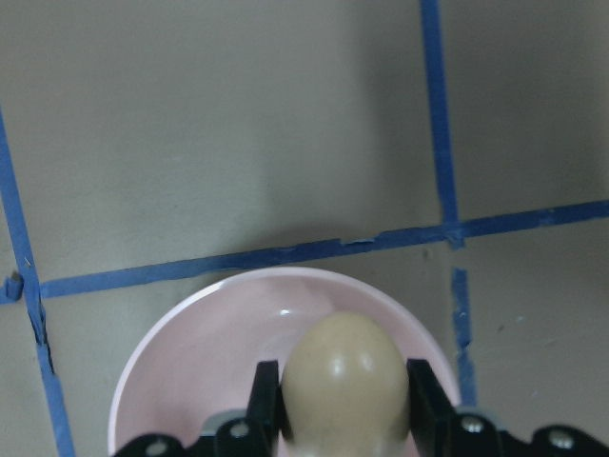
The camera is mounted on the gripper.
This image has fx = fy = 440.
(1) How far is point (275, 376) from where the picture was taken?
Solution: Roughly 5.7 in
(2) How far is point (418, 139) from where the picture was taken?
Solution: Roughly 9.4 in
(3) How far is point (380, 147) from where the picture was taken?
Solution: Roughly 9.4 in
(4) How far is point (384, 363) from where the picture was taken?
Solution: Roughly 5.7 in
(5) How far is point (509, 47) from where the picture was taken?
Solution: Roughly 9.2 in
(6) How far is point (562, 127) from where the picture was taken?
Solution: Roughly 9.4 in
